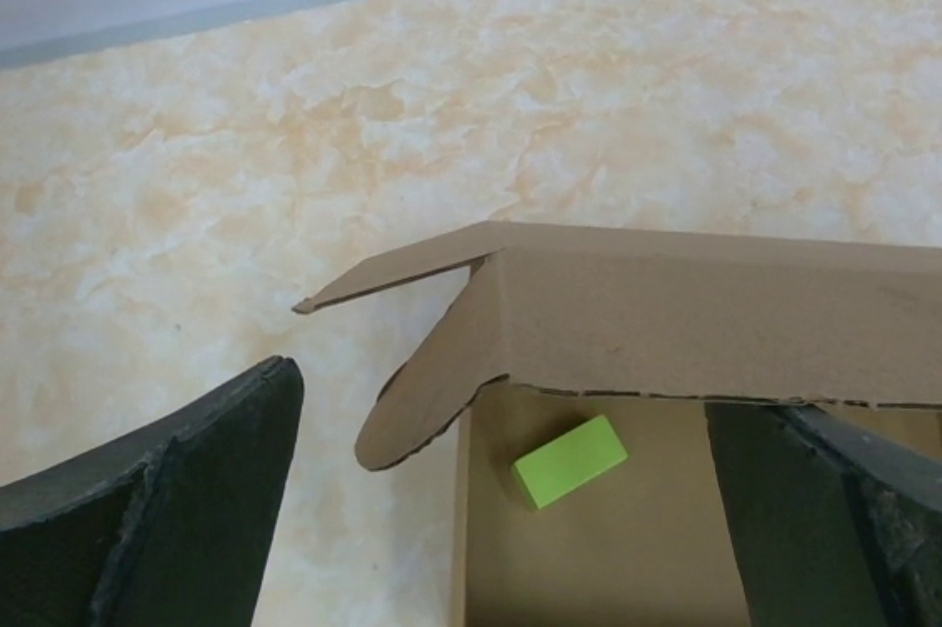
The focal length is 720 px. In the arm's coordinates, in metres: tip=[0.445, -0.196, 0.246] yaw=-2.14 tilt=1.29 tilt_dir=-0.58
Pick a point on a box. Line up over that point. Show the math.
Box: pixel (922, 359)
Spot straight below the gripper: (482, 508)
Error right in the picture ≈ 0.066 m
Error up in the picture ≈ -0.007 m (measured in the arm's xy plane; from this camera angle, the point appears above the landing spot)
Picture right, in the arm's axes = (cos(yaw), sin(yaw)) = (cos(-2.14), sin(-2.14)) = (-0.539, -0.842)
Picture up, in the arm's axes = (-sin(yaw), cos(yaw)) = (0.842, -0.539)
Move = error right · picture right + error up · picture up = 0.066 · (-0.539, -0.842) + (-0.007) · (0.842, -0.539) = (-0.041, -0.052) m
Goal = tip + move = (0.445, -0.196) + (-0.041, -0.052) = (0.404, -0.248) m
Length of the move = √((-0.041)² + (-0.052)²) = 0.066 m
Already lined up (within 0.02 m)? 0.066 ≥ 0.02, so no
